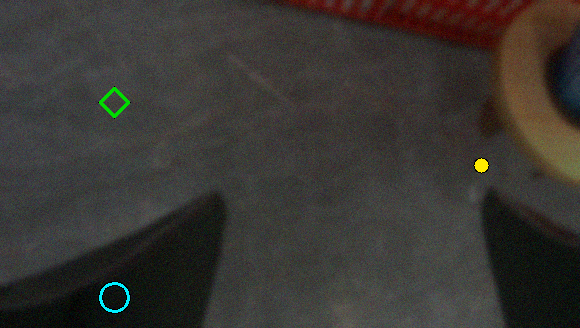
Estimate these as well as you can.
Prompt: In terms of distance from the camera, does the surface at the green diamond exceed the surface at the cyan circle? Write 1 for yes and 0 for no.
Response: 1

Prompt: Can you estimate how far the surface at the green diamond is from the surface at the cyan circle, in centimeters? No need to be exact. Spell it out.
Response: twenty-nine centimetres

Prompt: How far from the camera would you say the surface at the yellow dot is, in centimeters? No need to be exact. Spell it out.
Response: thirty-nine centimetres

